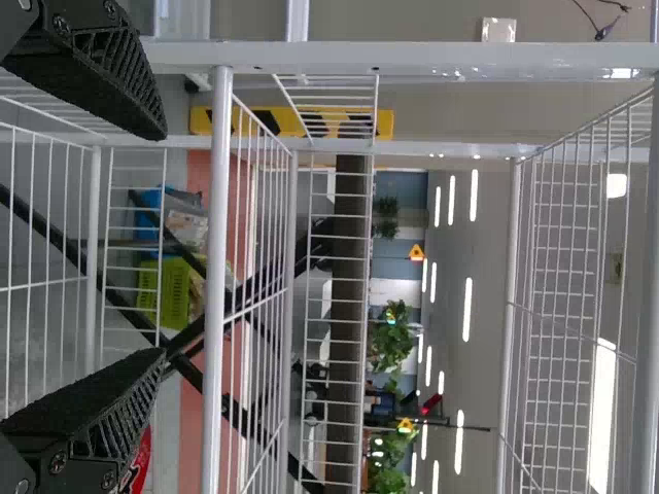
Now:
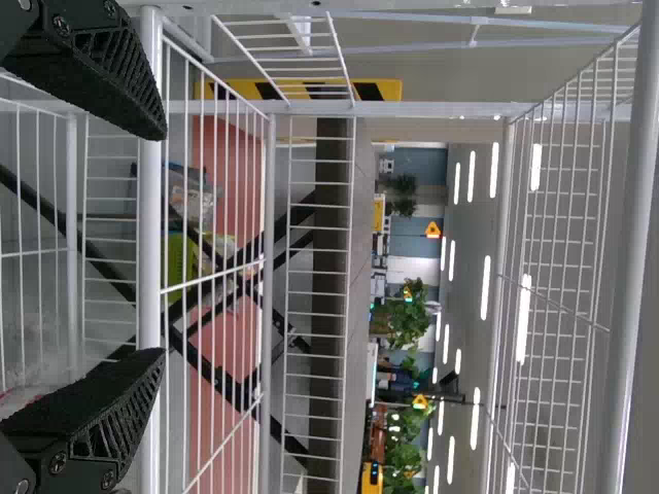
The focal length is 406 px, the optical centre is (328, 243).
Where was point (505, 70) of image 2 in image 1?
[492, 103]
